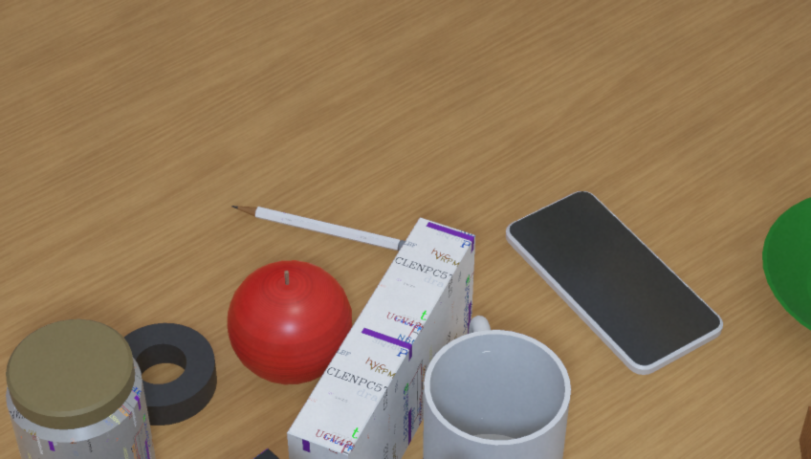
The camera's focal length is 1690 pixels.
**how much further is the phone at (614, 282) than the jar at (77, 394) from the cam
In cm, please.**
About 22.2 cm

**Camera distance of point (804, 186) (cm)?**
About 118.0 cm

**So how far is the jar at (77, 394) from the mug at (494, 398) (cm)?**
About 25.3 cm

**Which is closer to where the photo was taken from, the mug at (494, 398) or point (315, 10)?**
The mug at (494, 398)

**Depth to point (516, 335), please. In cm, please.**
About 95.8 cm

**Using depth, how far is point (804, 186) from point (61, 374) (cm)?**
About 55.3 cm

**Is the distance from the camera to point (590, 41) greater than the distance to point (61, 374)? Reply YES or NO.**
YES

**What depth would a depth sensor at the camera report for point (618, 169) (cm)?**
About 119.1 cm

